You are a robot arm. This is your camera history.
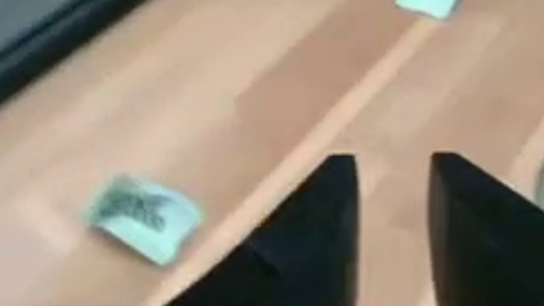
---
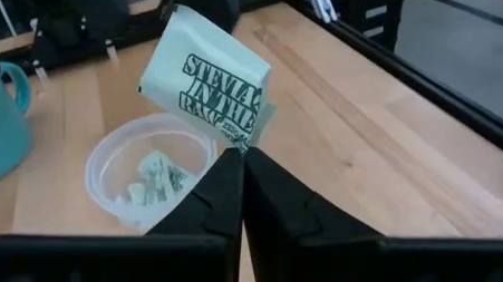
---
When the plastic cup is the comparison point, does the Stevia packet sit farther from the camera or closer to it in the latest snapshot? Closer
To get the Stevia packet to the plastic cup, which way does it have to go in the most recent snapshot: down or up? Down
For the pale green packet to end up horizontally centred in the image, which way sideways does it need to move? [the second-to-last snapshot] Right
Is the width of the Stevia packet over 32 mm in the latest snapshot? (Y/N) Y
